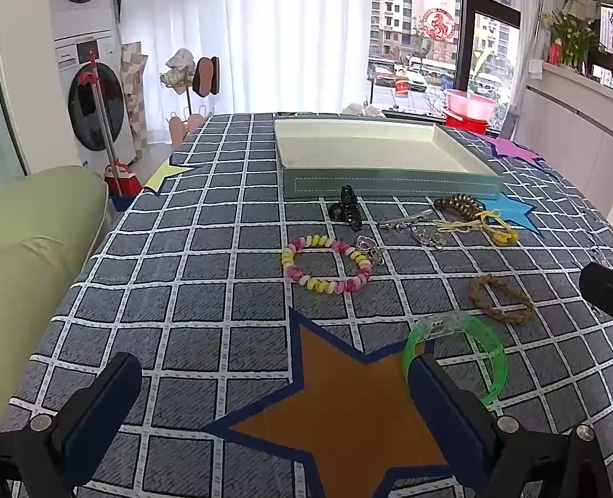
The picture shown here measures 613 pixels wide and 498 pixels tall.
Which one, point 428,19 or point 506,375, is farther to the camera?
point 428,19

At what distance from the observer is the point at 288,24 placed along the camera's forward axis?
155.3cm

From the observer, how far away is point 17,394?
13.3 centimetres

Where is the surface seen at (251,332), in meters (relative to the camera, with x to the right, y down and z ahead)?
(-0.036, 0.054, 0.202)

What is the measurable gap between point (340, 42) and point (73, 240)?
1.82 m

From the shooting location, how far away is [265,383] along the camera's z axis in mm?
173

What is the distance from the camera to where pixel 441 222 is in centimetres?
31.7

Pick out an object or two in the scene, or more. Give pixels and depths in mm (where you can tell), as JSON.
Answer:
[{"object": "pink-and-yellow bead bracelet", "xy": [325, 264]}, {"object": "green bangle", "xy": [458, 355]}, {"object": "orange star", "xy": [347, 432], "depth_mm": 151}]

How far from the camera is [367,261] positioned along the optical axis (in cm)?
25.1

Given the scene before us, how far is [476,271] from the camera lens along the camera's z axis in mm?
258

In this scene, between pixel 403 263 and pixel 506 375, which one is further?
pixel 403 263

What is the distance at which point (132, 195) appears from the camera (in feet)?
4.09

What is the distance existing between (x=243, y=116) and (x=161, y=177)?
10.97 inches

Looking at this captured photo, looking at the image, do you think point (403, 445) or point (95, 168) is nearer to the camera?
point (403, 445)

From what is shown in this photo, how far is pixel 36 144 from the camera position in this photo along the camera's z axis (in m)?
0.66

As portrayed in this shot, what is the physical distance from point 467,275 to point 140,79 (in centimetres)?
201.9

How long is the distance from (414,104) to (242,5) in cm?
133.1

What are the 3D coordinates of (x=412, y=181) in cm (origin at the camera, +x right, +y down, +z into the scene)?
(12.1, -7.6, 34.1)
